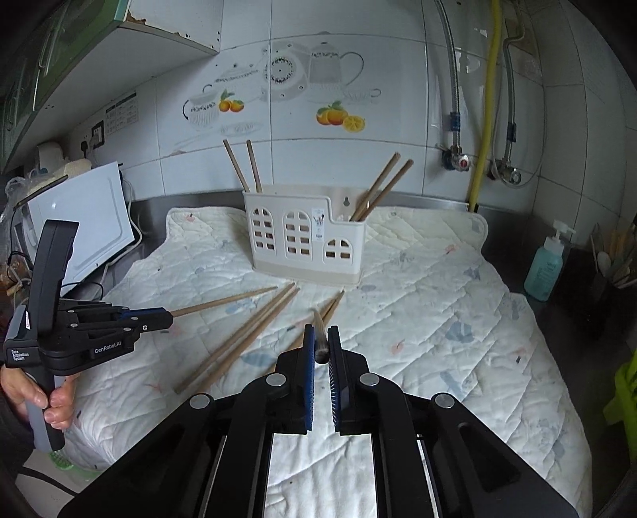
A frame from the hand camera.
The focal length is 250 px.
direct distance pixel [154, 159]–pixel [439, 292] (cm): 74.5
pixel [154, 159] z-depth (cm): 51.3
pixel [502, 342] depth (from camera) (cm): 25.5
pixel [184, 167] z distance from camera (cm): 52.1
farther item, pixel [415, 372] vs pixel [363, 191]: pixel [363, 191]
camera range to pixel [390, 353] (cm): 26.6
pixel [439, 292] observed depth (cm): 36.4
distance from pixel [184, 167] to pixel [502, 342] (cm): 74.4
